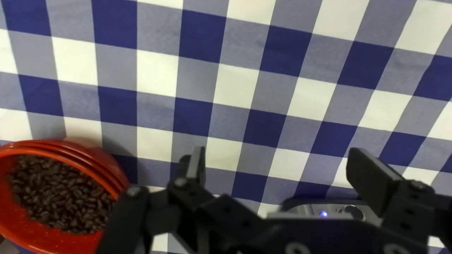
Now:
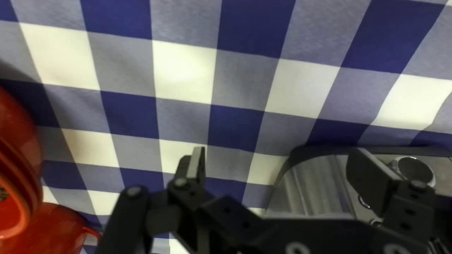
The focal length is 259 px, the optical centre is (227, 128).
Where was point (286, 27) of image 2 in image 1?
[280, 134]
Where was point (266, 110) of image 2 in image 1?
[268, 176]
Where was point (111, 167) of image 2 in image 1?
hidden
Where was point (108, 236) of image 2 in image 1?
on the gripper
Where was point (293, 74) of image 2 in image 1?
[284, 156]
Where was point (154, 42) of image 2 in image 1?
[209, 138]
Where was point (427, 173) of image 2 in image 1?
[360, 214]
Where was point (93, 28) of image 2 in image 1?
[178, 131]
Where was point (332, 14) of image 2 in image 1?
[303, 129]
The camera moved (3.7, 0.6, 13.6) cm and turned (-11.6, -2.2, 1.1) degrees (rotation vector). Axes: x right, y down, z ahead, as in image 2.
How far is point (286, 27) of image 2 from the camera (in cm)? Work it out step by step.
Match in image 1: (280, 134)
Lens distortion: small
Without the rotation = (280, 134) rotated by (11.6, 2.2, -1.1) degrees = (291, 80)
Parallax in y = 80 - 27 = 53 px
Pixels from centre = 80 - 128 = -48 px
Depth = (focal length · move down - pixels from centre · move ahead) / parallax = (259 · 0.6 - (-48) · 13.6) / 53 = (155.4 - (-652.8)) / 53 = 808.2 / 53 = 15.2 cm
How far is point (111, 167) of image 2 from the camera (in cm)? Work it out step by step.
Match in image 1: hidden, so can't triangulate
Depth by eye ≈ 24.9 cm
